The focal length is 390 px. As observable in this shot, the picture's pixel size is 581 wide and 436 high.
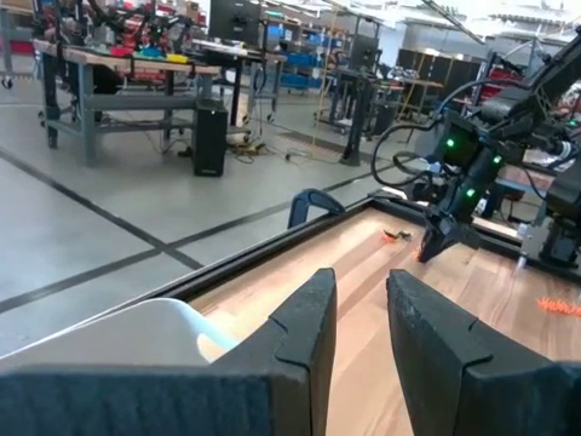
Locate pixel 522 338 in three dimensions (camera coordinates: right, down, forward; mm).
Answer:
(293, 152, 465)

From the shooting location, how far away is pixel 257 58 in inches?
176.70

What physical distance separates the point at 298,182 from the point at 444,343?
3.825 metres

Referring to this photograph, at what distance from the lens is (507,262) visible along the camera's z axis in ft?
2.192

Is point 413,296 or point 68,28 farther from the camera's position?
point 68,28

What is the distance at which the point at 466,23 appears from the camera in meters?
4.548

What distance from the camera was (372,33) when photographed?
497.6 centimetres

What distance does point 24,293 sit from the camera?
5.968 feet

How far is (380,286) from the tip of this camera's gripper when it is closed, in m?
0.447

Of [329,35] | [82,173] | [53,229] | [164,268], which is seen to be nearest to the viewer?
[164,268]

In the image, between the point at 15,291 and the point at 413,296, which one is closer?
the point at 413,296

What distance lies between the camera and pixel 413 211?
0.801 metres

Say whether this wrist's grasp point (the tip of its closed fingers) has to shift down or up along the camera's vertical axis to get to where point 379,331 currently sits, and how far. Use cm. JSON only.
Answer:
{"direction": "down", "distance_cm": 11.1}

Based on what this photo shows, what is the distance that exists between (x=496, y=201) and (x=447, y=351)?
8.565 feet

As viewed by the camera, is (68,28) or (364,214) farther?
(68,28)

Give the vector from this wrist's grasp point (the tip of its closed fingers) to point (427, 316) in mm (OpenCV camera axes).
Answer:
(6, -1, -34)

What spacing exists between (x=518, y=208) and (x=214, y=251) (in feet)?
6.343

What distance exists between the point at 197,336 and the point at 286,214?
2.777 m

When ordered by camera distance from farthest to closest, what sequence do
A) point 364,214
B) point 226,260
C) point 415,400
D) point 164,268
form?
point 164,268, point 364,214, point 226,260, point 415,400

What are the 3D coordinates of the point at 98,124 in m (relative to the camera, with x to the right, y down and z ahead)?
(-1.650, -0.812, 3.564)

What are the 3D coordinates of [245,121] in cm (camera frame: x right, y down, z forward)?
(-55.8, -121.1, 503.0)

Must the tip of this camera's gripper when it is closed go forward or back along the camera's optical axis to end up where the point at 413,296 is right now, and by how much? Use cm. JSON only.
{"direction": "back", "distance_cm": 2.4}

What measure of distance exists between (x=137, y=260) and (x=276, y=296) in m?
1.887

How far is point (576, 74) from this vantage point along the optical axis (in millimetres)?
507

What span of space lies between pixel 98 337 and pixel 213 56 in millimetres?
4395

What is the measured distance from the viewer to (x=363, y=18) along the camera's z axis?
491.8 cm

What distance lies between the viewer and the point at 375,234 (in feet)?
2.297
